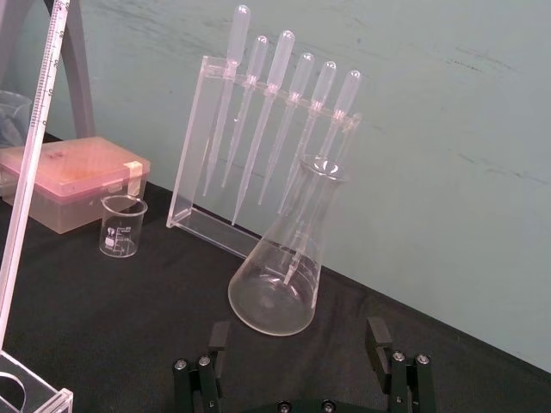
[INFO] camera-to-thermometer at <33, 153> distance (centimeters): 14.8
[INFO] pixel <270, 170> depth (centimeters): 36.2
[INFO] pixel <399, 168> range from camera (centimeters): 60.2
